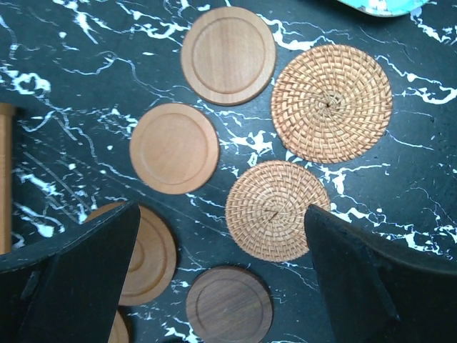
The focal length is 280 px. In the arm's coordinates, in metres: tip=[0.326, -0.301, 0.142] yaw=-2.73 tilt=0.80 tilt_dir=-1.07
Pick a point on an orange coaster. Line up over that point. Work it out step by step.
Orange coaster: pixel (173, 143)
Spot straight below the gripper: (234, 184)
Offset right in the picture ≈ -0.059 m
Offset up in the picture ≈ 0.039 m
Picture right, in the arm's axes = (cos(yaw), sin(yaw)) = (cos(-2.73), sin(-2.73)) = (-0.916, -0.400)
Picture up, in the arm's axes = (-sin(yaw), cos(yaw)) = (0.400, -0.916)
Move = offset right × picture right + offset up × picture up = -0.059 × (-0.916, -0.400) + 0.039 × (0.400, -0.916) = (0.070, -0.012) m
Target = tip + move = (0.326, -0.301) + (0.070, -0.012) = (0.396, -0.313) m
Distance to move = √(0.070² + (-0.012)²) = 0.071 m
Lined up before moving (within 0.02 m)? 0.071 ≥ 0.02, so no
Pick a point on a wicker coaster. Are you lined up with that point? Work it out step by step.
Wicker coaster: pixel (332, 96)
Spot straight below the gripper: (234, 184)
Offset right in the picture ≈ 0.089 m
Offset up in the picture ≈ 0.081 m
Picture right, in the arm's axes = (cos(yaw), sin(yaw)) = (cos(-2.73), sin(-2.73)) = (-0.916, -0.400)
Picture up, in the arm's axes = (-sin(yaw), cos(yaw)) = (0.400, -0.916)
Move = offset right × picture right + offset up × picture up = 0.089 × (-0.916, -0.400) + 0.081 × (0.400, -0.916) = (-0.049, -0.110) m
Target = tip + move = (0.326, -0.301) + (-0.049, -0.110) = (0.277, -0.411) m
Distance to move = √((-0.049)² + (-0.110)²) = 0.120 m
Lined up (within 0.02 m)? 0.120 ≥ 0.02, so no
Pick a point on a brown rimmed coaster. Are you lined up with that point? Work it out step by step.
Brown rimmed coaster: pixel (229, 49)
Spot straight below the gripper: (234, 184)
Offset right in the picture ≈ -0.005 m
Offset up in the picture ≈ 0.126 m
Picture right, in the arm's axes = (cos(yaw), sin(yaw)) = (cos(-2.73), sin(-2.73)) = (-0.916, -0.400)
Picture up, in the arm's axes = (-sin(yaw), cos(yaw)) = (0.400, -0.916)
Move = offset right × picture right + offset up × picture up = -0.005 × (-0.916, -0.400) + 0.126 × (0.400, -0.916) = (0.055, -0.113) m
Target = tip + move = (0.326, -0.301) + (0.055, -0.113) = (0.381, -0.414) m
Distance to move = √(0.055² + (-0.113)²) = 0.126 m
Lined up (within 0.02 m)? 0.126 ≥ 0.02, so no
